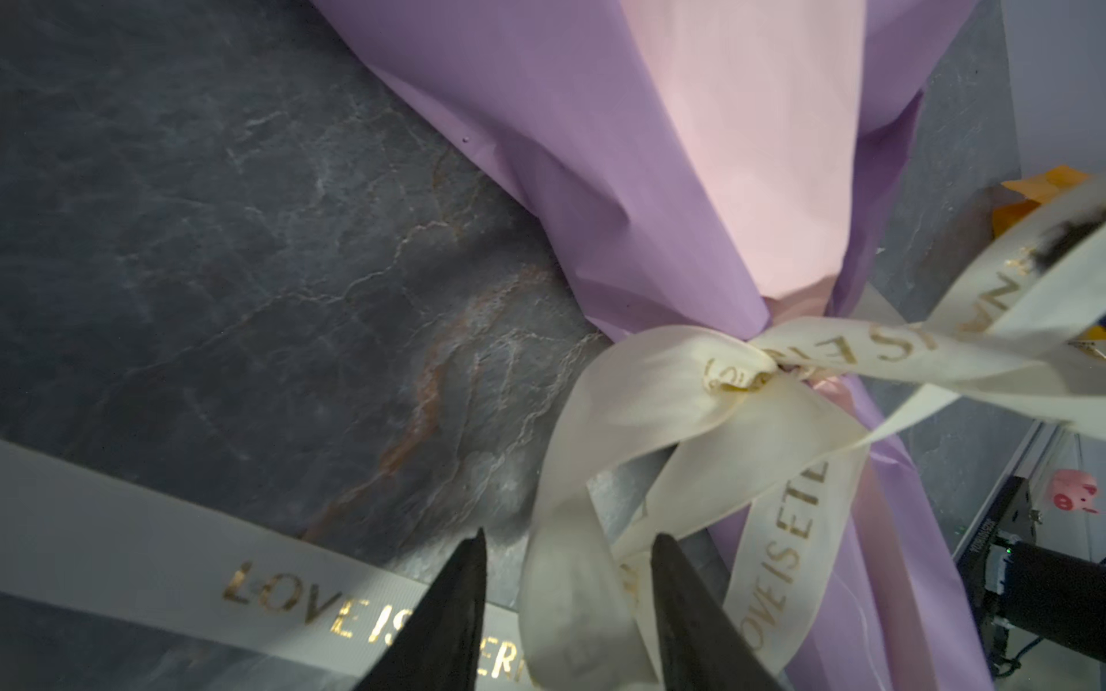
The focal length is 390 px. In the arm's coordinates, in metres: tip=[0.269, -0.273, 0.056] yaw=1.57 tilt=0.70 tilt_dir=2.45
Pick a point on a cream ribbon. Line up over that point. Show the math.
Cream ribbon: at (992, 353)
Going straight down, the gripper lands at: (496, 508)
Error right in the image ~ 0.079 m
Error up in the image ~ 0.046 m
Image right, in the arm's axes = (cos(yaw), sin(yaw)) = (cos(1.57), sin(1.57)) = (0.001, 1.000)
Image up, in the arm's axes = (-sin(yaw), cos(yaw)) = (-1.000, 0.001)
Move = error right * image right + error up * image up = 0.079 * (0.001, 1.000) + 0.046 * (-1.000, 0.001) = (-0.046, 0.079) m
Target = tip + move = (0.269, -0.273) + (-0.046, 0.079) = (0.223, -0.194) m
Distance to move = sqrt((-0.046)**2 + 0.079**2) = 0.091 m
Lined up already (within 0.02 m)? 0.091 >= 0.02, so no
